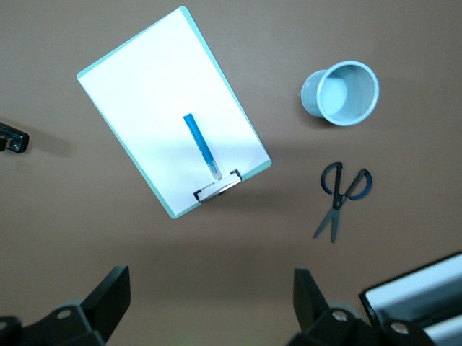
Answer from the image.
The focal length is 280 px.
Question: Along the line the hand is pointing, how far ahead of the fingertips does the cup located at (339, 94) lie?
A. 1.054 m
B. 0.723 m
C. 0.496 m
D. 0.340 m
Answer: D.

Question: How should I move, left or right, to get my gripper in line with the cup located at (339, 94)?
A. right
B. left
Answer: A.

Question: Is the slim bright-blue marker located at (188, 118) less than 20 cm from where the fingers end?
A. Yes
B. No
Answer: B.

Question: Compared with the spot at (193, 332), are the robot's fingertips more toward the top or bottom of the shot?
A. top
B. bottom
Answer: A.

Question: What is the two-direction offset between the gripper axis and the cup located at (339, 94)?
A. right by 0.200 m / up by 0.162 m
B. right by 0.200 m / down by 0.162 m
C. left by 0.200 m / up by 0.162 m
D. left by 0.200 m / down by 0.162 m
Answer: A.

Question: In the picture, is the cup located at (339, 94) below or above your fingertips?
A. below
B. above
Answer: B.

